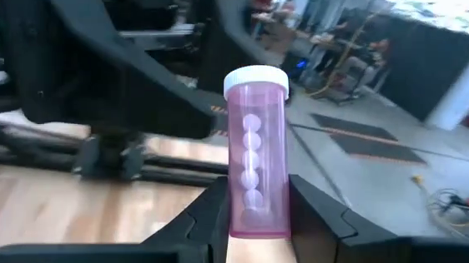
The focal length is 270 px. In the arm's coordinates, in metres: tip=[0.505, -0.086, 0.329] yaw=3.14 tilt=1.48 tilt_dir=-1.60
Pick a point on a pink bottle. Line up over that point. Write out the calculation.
Pink bottle: pixel (255, 157)
Where the gripper would land: (253, 187)
Error right in the picture: about -0.005 m
Error up in the picture: about -0.003 m
Picture right, in the arm's axes = (cos(yaw), sin(yaw)) = (cos(3.14), sin(3.14)) = (-1.000, 0.002)
Picture up, in the arm's axes = (-sin(yaw), cos(yaw)) = (-0.002, -1.000)
Move = error right * picture right + error up * picture up = -0.005 * (-1.000, 0.002) + (-0.003) * (-0.002, -1.000) = (0.005, 0.003) m
Target = tip + move = (0.505, -0.086) + (0.005, 0.003) = (0.510, -0.083) m
Length of the move = sqrt(0.005^2 + 0.003^2) = 0.006 m
Lined up to begin with (within 0.02 m)? 0.006 < 0.02, so yes
